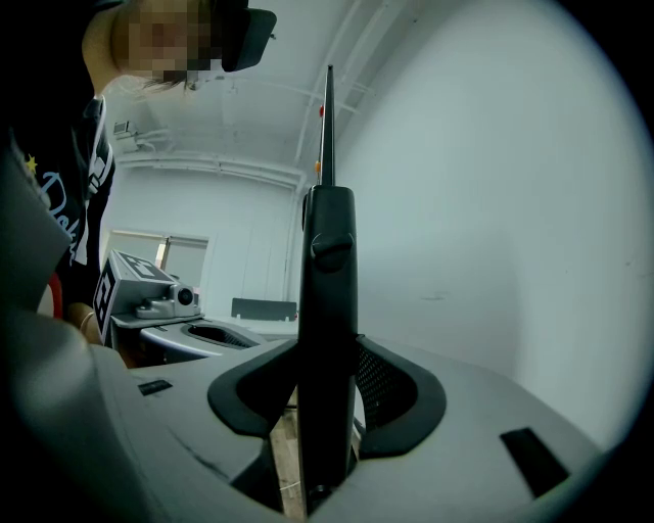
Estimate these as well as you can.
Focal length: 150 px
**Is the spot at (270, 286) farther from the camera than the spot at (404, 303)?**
Yes.

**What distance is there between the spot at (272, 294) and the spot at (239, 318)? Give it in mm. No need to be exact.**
513mm.

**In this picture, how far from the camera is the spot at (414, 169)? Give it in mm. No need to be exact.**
764mm.

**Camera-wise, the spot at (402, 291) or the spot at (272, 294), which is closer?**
The spot at (402, 291).

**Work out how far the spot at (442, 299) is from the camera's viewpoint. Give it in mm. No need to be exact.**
560mm.

